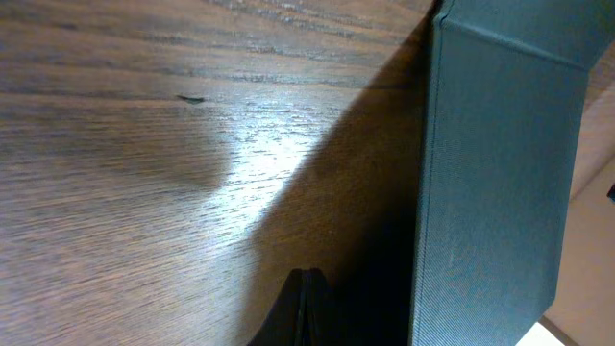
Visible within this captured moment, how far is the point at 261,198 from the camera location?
0.105m

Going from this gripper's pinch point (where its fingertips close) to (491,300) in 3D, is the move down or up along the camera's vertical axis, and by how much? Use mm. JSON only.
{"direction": "down", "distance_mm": 35}

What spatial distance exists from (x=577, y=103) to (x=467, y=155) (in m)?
0.155

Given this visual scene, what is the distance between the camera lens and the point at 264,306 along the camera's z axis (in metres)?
0.154

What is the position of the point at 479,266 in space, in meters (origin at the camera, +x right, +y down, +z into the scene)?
(0.083, 0.045, 0.151)

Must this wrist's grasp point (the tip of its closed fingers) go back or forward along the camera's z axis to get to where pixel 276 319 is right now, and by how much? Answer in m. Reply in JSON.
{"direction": "back", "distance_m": 0.032}

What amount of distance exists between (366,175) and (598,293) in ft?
2.847

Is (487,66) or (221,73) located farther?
(487,66)

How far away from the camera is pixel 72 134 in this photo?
0.062 metres

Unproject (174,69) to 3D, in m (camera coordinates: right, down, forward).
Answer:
(-0.028, -0.022, 0.066)

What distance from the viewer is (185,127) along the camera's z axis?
0.075 m

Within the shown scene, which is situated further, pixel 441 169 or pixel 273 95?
pixel 441 169

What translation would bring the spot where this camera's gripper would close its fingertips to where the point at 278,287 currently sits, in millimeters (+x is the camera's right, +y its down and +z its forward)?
(-14, 21, 55)

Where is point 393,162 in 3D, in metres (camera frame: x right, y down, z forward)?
(0.039, -0.005, 0.142)

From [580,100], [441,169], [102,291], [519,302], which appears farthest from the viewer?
[580,100]

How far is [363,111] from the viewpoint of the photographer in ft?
0.357

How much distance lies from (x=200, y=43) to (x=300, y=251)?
10.0cm

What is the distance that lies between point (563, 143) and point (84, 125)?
26.4cm

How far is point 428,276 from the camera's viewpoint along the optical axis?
0.401 ft

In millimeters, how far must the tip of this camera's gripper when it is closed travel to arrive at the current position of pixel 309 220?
38

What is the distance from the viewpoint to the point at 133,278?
0.094 m

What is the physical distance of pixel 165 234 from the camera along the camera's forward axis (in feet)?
0.301

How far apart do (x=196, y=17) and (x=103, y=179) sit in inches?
1.65

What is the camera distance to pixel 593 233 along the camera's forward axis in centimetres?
73.8

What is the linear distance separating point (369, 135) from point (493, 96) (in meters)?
0.062

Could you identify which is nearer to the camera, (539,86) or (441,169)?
(441,169)

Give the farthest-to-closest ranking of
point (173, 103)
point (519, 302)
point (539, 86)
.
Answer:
1. point (519, 302)
2. point (539, 86)
3. point (173, 103)
